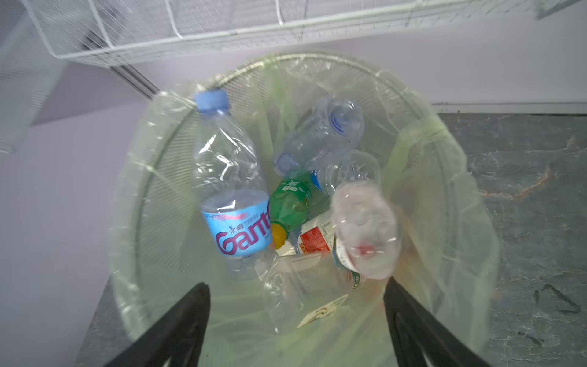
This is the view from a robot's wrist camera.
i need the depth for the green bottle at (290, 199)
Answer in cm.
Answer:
About 29.4 cm from the camera.
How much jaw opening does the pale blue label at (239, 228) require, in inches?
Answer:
Looks like 2.3 in.
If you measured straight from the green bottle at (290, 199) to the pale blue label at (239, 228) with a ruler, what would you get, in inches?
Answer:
That's roughly 4.0 in.
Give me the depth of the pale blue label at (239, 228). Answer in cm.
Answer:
It's roughly 20.6 cm from the lens.
